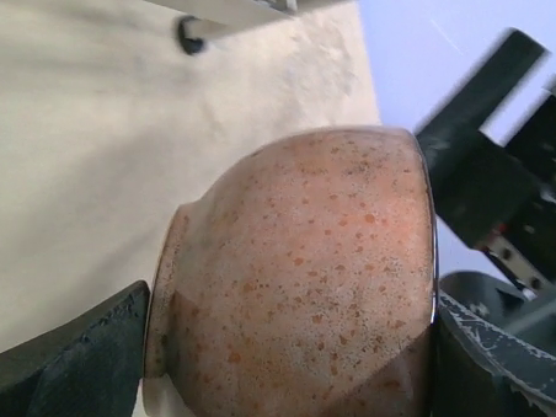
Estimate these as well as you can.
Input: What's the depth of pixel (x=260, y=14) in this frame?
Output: 0.268 meters
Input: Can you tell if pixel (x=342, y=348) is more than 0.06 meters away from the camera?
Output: Yes
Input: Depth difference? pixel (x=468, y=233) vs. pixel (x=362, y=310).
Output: 0.145 meters
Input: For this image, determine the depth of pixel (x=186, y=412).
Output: 0.120 meters
